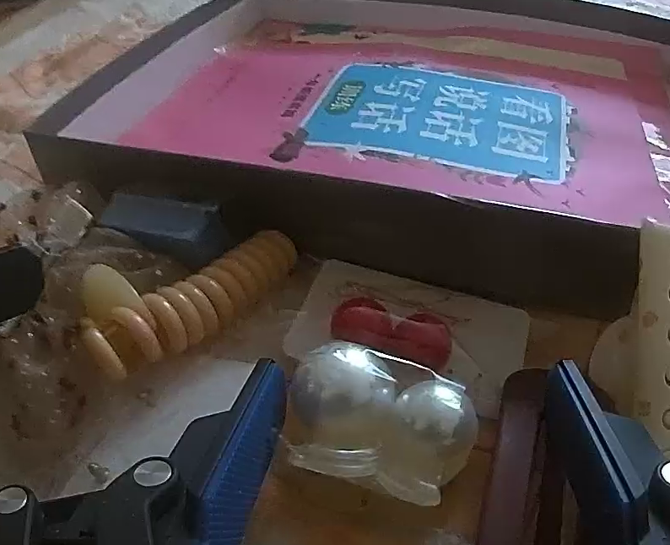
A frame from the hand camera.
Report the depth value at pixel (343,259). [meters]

0.17 m

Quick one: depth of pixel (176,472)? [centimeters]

8 cm

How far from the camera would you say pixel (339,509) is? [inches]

5 in

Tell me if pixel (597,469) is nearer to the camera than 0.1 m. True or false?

true

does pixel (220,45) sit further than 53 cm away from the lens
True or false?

false

